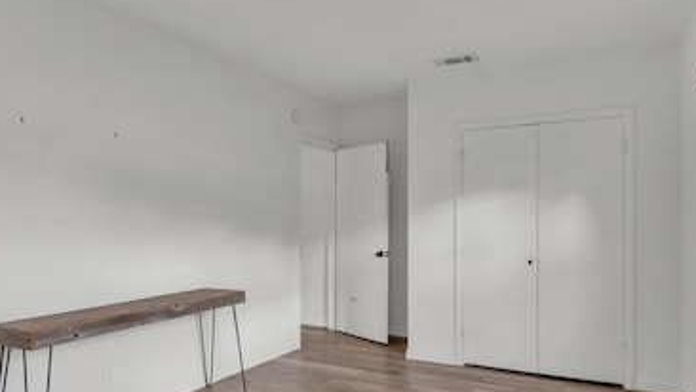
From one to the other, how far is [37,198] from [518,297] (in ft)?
11.2

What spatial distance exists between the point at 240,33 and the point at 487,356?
314cm

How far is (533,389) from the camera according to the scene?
11.9ft

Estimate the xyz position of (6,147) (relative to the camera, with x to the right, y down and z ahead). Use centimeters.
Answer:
(-173, -24, 259)

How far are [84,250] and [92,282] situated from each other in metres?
0.20

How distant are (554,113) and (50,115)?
3446 millimetres

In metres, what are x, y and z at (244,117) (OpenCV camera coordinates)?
(-0.86, -0.63, 4.26)

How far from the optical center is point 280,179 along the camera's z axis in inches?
184

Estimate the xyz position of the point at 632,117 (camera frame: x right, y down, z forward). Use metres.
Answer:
(2.07, -0.56, 3.80)

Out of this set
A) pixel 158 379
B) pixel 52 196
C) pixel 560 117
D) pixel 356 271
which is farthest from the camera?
pixel 356 271

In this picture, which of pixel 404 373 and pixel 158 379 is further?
pixel 404 373

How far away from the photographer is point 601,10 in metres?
3.20

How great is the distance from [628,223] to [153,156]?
3.39 meters

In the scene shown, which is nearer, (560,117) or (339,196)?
(560,117)

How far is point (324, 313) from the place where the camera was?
580 cm

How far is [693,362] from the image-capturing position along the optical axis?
3.00 meters

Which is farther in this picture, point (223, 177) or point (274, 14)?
point (223, 177)

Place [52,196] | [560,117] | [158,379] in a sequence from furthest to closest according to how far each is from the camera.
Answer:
[560,117], [158,379], [52,196]

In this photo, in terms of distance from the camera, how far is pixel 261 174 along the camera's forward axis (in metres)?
4.44

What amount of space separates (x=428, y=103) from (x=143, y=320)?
294cm

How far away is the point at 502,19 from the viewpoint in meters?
3.35

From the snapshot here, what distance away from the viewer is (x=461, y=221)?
4.32 metres

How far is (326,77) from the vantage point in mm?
4622
